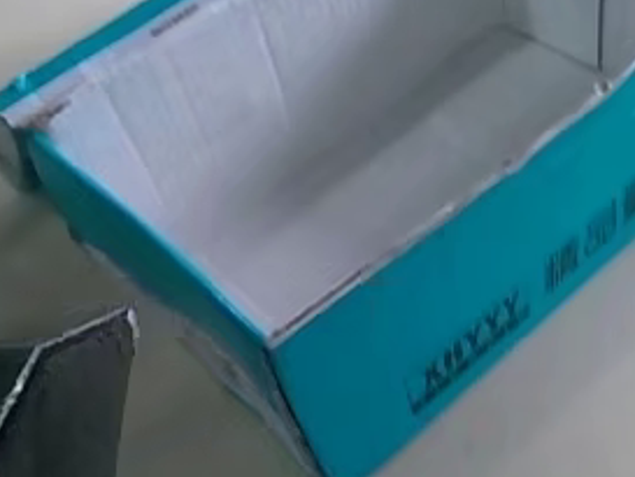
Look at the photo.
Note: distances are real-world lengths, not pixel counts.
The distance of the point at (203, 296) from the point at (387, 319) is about 4.7 centimetres.
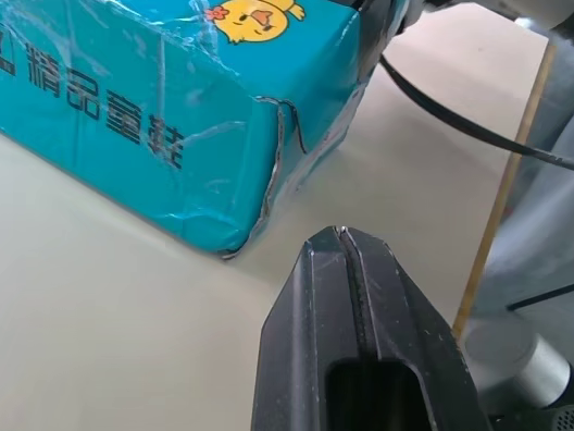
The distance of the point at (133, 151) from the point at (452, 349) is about 14.3 centimetres.
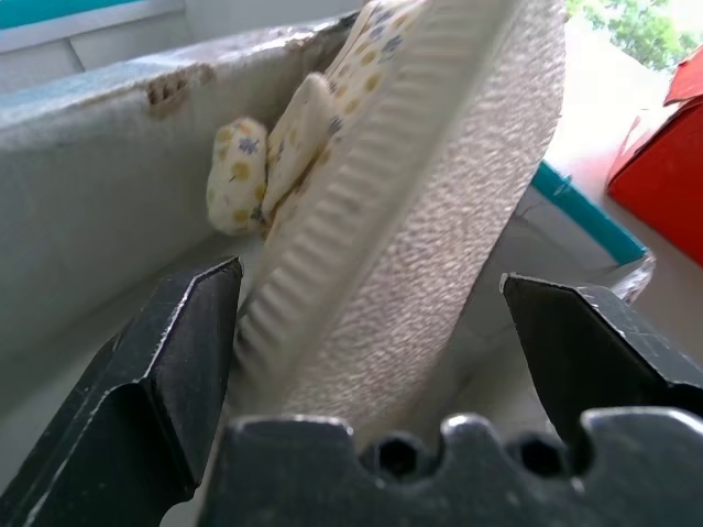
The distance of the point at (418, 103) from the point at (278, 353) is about 5.5 centimetres.
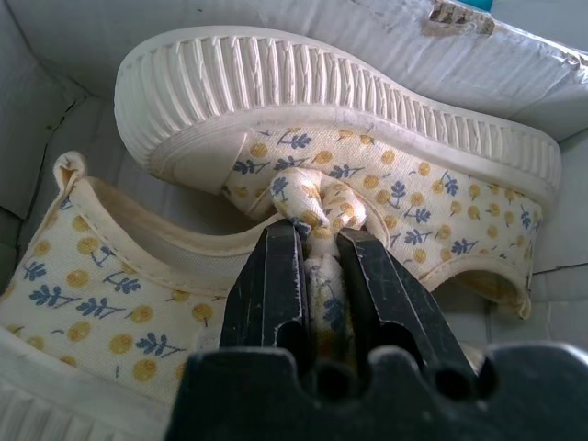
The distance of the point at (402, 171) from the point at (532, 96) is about 5.9 centimetres.
